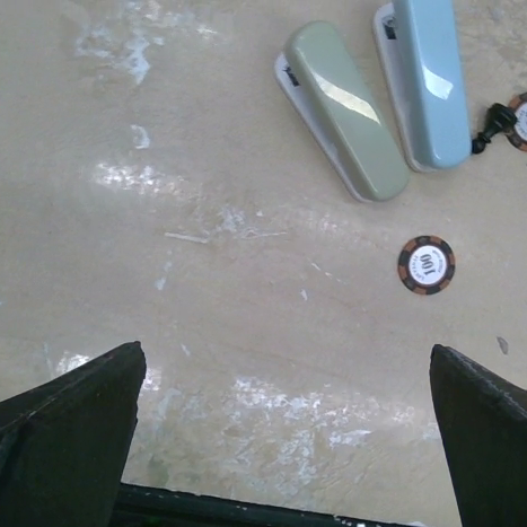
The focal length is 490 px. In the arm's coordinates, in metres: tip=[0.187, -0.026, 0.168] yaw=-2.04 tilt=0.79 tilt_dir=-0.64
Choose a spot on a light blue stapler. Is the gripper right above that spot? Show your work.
Light blue stapler: pixel (413, 25)
Where the gripper would land: (255, 296)
Gap right in the picture ≈ 0.081 m
Gap up in the picture ≈ 0.151 m
Picture right, in the arm's axes = (cos(yaw), sin(yaw)) = (cos(-2.04), sin(-2.04)) = (-0.452, -0.892)
Picture up, in the arm's axes = (-sin(yaw), cos(yaw)) = (0.892, -0.452)
Move = gap right × picture right + gap up × picture up = 0.081 × (-0.452, -0.892) + 0.151 × (0.892, -0.452) = (0.098, -0.141) m
New position = tip + move = (0.187, -0.026) + (0.098, -0.141) = (0.285, -0.167) m
Length of the move = √(0.098² + (-0.141)²) = 0.172 m
Lined up (within 0.02 m)? 0.172 ≥ 0.02, so no
